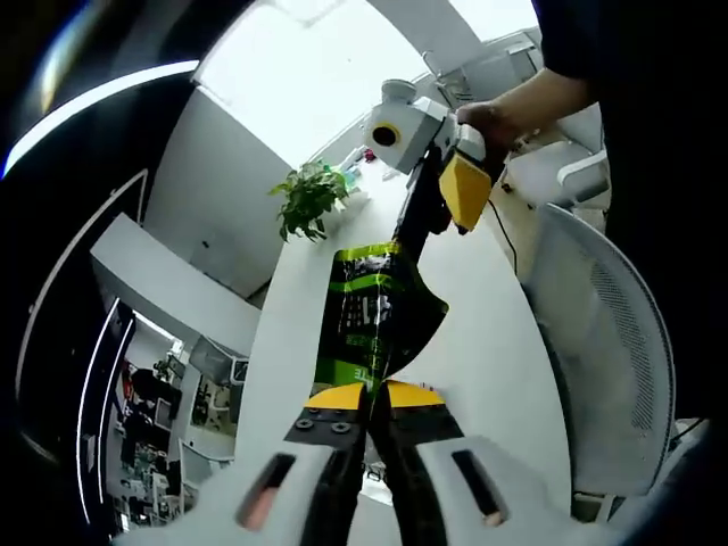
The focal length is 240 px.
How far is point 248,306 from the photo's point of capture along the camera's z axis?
2897mm

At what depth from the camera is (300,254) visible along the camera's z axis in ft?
4.232

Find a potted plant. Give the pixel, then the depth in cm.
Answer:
[307,199], 99.0 cm

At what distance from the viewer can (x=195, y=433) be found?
1.335 meters

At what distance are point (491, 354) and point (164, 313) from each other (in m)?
2.972

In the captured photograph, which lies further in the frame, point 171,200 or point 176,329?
point 171,200

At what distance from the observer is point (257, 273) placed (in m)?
3.384

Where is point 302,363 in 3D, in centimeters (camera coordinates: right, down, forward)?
(-22.7, 30.8, 75.4)

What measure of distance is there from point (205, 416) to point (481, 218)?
267.9cm

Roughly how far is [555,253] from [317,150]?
8.152 feet

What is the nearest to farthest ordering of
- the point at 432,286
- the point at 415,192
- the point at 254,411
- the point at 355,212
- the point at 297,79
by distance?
the point at 415,192, the point at 432,286, the point at 254,411, the point at 355,212, the point at 297,79

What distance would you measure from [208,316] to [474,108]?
3.044 m

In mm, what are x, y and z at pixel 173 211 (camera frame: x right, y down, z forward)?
(-2774, -878, 2488)

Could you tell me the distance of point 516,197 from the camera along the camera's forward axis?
56.89 inches

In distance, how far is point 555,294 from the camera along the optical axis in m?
0.322

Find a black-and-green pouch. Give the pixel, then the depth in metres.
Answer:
(373, 313), 0.121 metres

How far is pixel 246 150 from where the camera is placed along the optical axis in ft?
6.927

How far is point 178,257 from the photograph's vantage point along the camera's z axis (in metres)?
2.273

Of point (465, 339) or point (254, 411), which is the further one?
point (254, 411)

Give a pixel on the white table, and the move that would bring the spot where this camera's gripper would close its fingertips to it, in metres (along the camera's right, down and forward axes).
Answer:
[478,341], offset (0.217, 0.084, 0.297)
